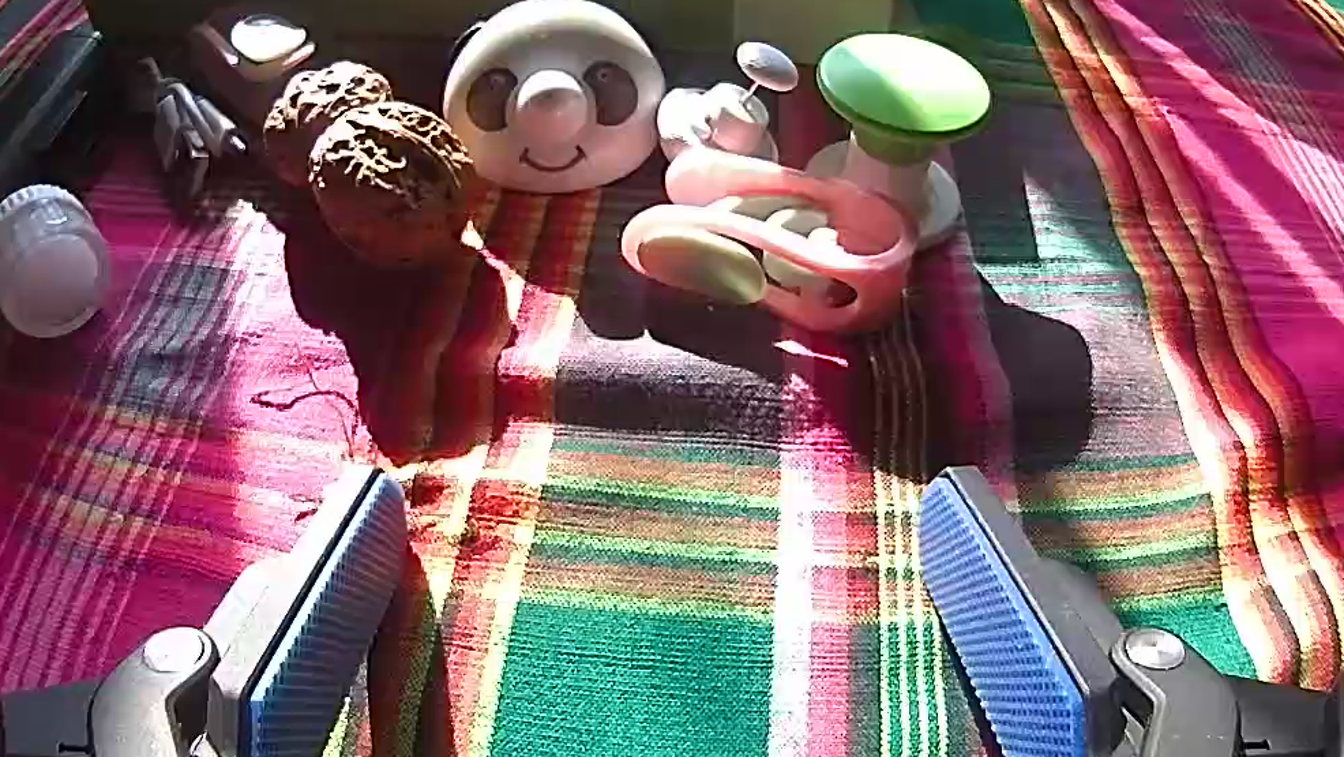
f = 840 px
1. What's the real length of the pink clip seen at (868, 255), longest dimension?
The actual length of the pink clip seen at (868, 255) is close to 4.4 centimetres.
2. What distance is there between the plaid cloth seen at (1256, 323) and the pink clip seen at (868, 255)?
Taking depth into account, the plaid cloth seen at (1256, 323) and the pink clip seen at (868, 255) are 9.3 centimetres apart.
